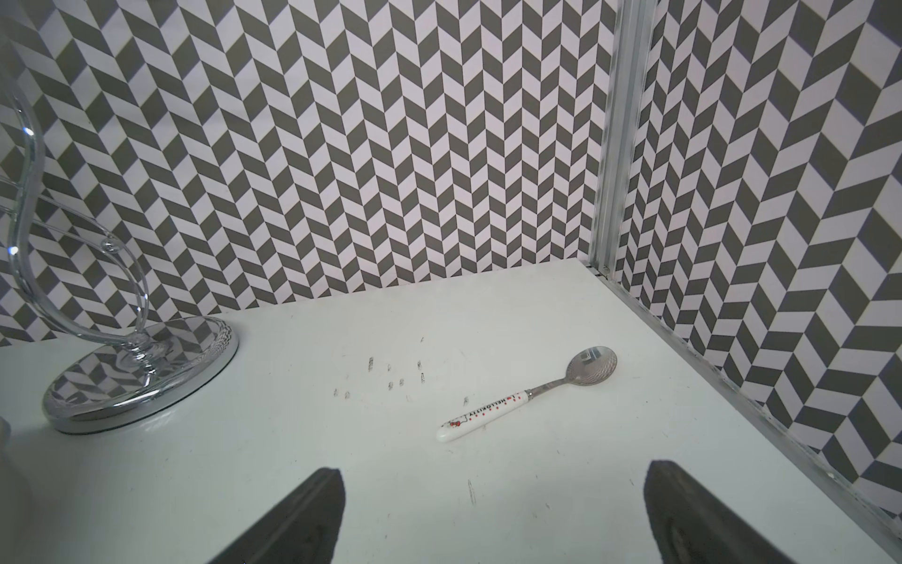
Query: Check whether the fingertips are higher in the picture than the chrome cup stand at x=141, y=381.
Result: No.
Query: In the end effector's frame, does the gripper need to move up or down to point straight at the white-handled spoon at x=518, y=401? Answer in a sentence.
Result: You'd move down.
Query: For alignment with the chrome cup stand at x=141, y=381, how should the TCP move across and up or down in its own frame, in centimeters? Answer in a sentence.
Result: The gripper should go 31.8 centimeters to the left and 12.2 centimeters down.
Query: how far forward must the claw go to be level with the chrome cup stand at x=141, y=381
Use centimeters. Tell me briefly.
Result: About 17.1 centimeters, forward only.
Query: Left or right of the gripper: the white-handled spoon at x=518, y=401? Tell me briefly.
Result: right
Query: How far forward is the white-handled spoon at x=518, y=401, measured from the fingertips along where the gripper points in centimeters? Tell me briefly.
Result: 14.7 centimeters more.
